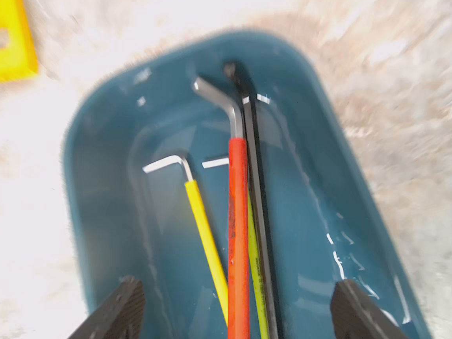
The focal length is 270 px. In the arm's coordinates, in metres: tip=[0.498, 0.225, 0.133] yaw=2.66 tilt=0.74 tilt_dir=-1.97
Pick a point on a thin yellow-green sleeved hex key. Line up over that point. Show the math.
Thin yellow-green sleeved hex key: pixel (257, 277)
Going straight down, the gripper lands at: (250, 251)
Offset right in the image ≈ 0.005 m
Offset up in the image ≈ -0.018 m
Image right, in the arm's axes = (cos(yaw), sin(yaw)) = (cos(2.66), sin(2.66)) = (-0.886, 0.463)
Image up, in the arm's axes = (-sin(yaw), cos(yaw)) = (-0.463, -0.886)
Move = offset right × image right + offset up × image up = 0.005 × (-0.886, 0.463) + (-0.018) × (-0.463, -0.886) = (0.004, 0.018) m
Goal = tip + move = (0.498, 0.225) + (0.004, 0.018) = (0.502, 0.243) m
Length of the move = √(0.004² + 0.018²) = 0.018 m
Lined up before moving (within 0.02 m)? 0.018 < 0.02, so yes
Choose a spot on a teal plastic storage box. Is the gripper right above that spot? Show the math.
Teal plastic storage box: pixel (87, 150)
Going straight down, the gripper lands at: (250, 251)
Offset right in the image ≈ -0.105 m
Offset up in the image ≈ 0.060 m
Image right, in the arm's axes = (cos(yaw), sin(yaw)) = (cos(2.66), sin(2.66)) = (-0.886, 0.463)
Image up, in the arm's axes = (-sin(yaw), cos(yaw)) = (-0.463, -0.886)
Move = offset right × image right + offset up × image up = -0.105 × (-0.886, 0.463) + 0.060 × (-0.463, -0.886) = (0.065, -0.102) m
Goal = tip + move = (0.498, 0.225) + (0.065, -0.102) = (0.563, 0.123) m
Length of the move = √(0.065² + (-0.102)²) = 0.121 m
Lined up (within 0.02 m)? 0.121 ≥ 0.02, so no
